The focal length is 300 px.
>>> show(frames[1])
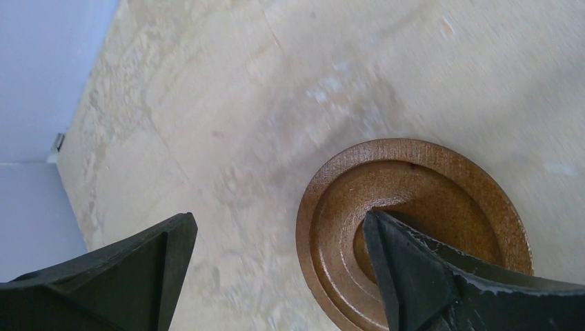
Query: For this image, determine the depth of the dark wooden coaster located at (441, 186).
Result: around 12.9 cm
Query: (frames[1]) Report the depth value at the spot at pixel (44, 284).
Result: around 6.1 cm
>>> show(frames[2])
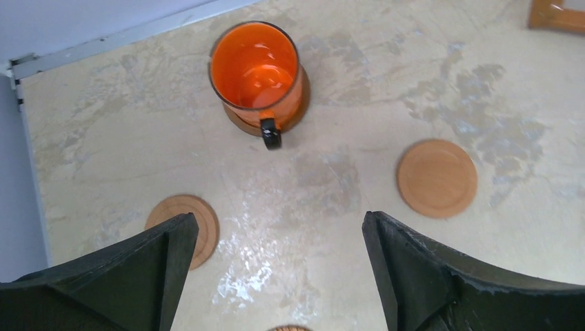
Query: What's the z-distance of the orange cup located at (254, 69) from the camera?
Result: around 35.6 cm
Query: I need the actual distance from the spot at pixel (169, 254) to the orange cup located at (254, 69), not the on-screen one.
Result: around 28.5 cm
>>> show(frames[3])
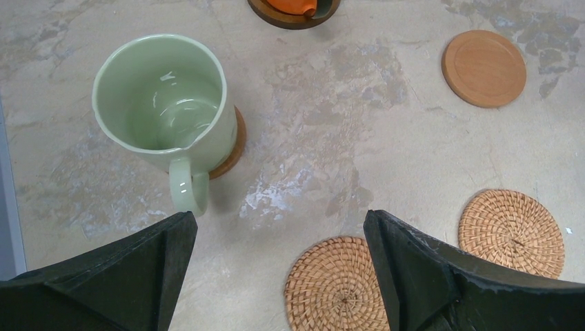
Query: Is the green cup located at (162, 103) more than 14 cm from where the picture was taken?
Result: yes
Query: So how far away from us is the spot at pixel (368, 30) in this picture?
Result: around 32.3 cm
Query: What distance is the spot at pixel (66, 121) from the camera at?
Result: around 28.4 cm
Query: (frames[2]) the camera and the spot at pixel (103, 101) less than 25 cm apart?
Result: no
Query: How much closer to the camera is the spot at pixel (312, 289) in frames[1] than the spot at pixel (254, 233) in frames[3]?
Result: 9.9 cm
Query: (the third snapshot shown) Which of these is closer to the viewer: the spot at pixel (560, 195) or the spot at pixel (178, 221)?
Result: the spot at pixel (178, 221)
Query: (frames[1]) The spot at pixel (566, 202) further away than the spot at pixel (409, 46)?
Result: no
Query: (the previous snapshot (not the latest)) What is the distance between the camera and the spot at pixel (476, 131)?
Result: around 34.7 cm
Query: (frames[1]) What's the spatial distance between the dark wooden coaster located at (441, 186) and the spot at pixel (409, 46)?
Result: around 6.7 cm
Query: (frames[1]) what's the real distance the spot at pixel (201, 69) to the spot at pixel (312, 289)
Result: around 17.4 cm
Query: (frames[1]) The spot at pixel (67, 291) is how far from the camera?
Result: around 6.5 cm
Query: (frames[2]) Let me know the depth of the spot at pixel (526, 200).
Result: around 33.4 cm
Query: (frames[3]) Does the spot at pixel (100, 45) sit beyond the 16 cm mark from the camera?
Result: yes
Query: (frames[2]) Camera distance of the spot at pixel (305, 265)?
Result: around 34.3 cm
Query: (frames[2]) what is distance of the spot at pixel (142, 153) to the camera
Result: around 37.3 cm
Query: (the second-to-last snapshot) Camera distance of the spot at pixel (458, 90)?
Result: around 35.4 cm
